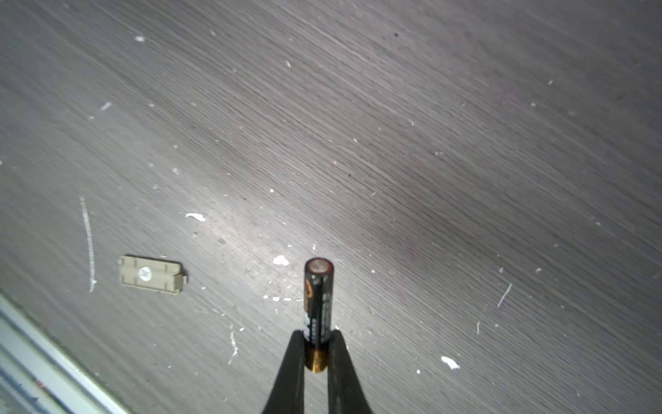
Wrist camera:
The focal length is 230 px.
From the look of it, pixel (563,198) is 14 cm from the camera.
In camera coordinates, pixel (505,195) has a depth of 15 cm.
The distance between the lens and pixel (547,352) is 15 cm.
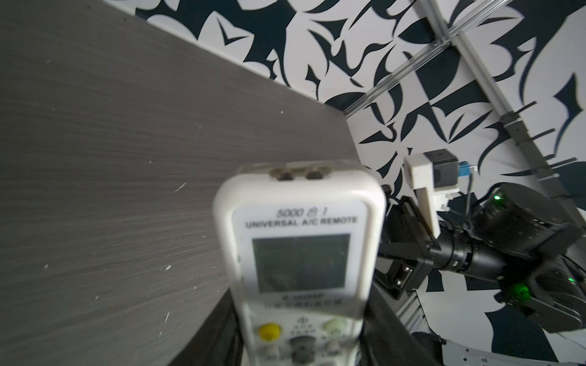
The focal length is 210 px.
From the look of it, pixel (529,312) is 23 cm from the camera.
In camera coordinates, pixel (71,210) has a depth of 25 cm.
The distance between the lens and pixel (229,324) is 7 cm.
